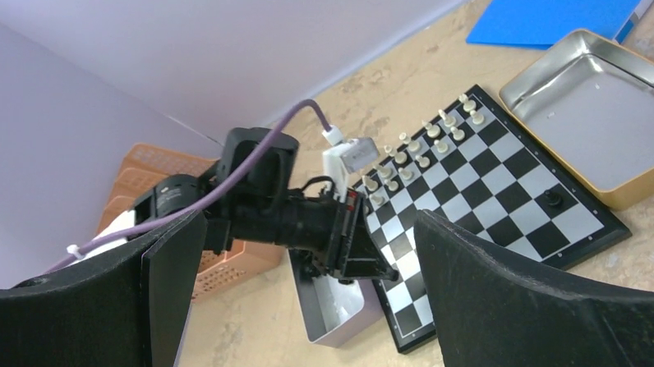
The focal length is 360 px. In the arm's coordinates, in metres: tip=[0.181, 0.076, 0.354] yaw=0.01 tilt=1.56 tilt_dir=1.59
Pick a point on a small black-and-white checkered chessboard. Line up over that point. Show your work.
Small black-and-white checkered chessboard: at (483, 183)
Going straight down, the gripper lands at: (554, 344)
Gap right in the image ≈ -0.011 m
Gap up in the image ≈ 0.195 m
Image right, in the arm's axes = (cos(yaw), sin(yaw)) = (cos(0.01), sin(0.01)) = (1.000, 0.010)
Image up, in the arm's axes = (-sin(yaw), cos(yaw)) = (-0.010, 1.000)
Move = gap right · image right + gap up · image up = -0.011 · (1.000, 0.010) + 0.195 · (-0.010, 1.000) = (-0.013, 0.195) m
Goal = tip + move = (0.181, 0.076) + (-0.013, 0.195) = (0.168, 0.271) m
Distance to move = √((-0.013)² + 0.195²) = 0.195 m
Lined up already (within 0.02 m)? 0.195 ≥ 0.02, so no
